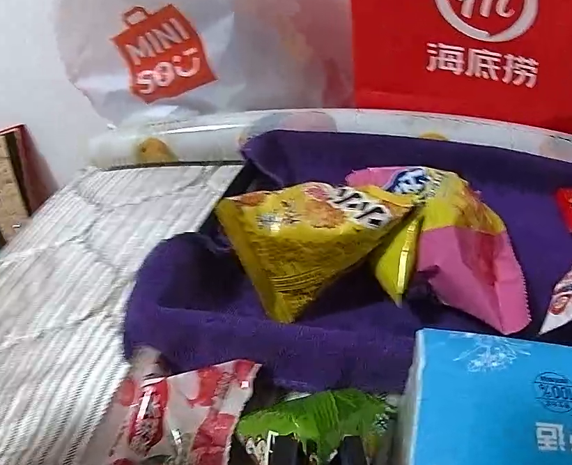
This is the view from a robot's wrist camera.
### What's the camera's distance to the surface at x=231, y=19?
33.0 centimetres

### I want to know how far the surface at x=360, y=380 is from the camera.
16.6 centimetres

### From the camera's point of view, which is nearer: the surface at x=522, y=236 or the surface at x=448, y=90?
the surface at x=522, y=236

### The surface at x=322, y=119: less than 50 centimetres from camera?
yes

